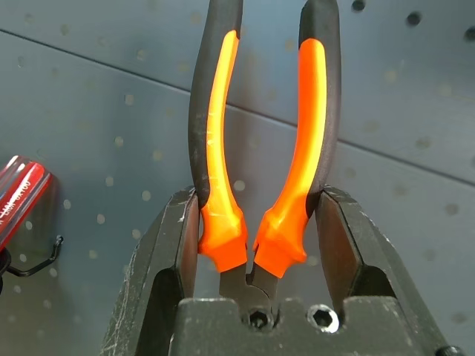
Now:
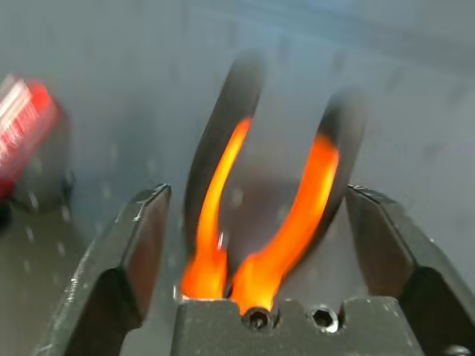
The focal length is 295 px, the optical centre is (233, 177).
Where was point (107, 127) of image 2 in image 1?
[97, 194]
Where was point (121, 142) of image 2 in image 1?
[109, 208]
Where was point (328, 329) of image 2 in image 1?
on the gripper
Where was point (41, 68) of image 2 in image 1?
[36, 137]
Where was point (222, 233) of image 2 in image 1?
hidden
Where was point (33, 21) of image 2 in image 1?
[32, 96]
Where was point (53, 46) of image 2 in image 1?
[49, 119]
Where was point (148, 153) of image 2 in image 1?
[134, 220]
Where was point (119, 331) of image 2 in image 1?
on the gripper
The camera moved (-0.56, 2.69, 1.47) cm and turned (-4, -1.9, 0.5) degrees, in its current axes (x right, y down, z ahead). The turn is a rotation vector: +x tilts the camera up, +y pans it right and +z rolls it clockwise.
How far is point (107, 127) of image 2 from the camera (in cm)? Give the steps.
In image 1: (97, 194)
Lens distortion: small
With the camera's turn undone = (97, 194) rotated by (4, 1.9, -0.5) degrees = (109, 174)
Disparity in y = 174 − 127 = 47 px
Pixels from centre = 174 − 177 = -3 px
Depth = (focal length × move down − pixels from centre × move ahead) / disparity = (295 × 2.69 − (-3) × 1.47) / 47 = (793.55 − (-4.41)) / 47 = 797.96 / 47 = 17.0 cm
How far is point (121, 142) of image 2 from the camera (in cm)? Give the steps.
In image 1: (109, 208)
Lens distortion: small
With the camera's turn undone = (109, 208) rotated by (4, 1.9, -0.5) degrees = (121, 188)
Disparity in y = 188 − 142 = 46 px
Pixels from centre = 188 − 177 = 11 px
Depth = (focal length × move down − pixels from centre × move ahead) / disparity = (295 × 2.69 − 11 × 1.47) / 46 = (793.55 − 16.17) / 46 = 777.38 / 46 = 16.9 cm
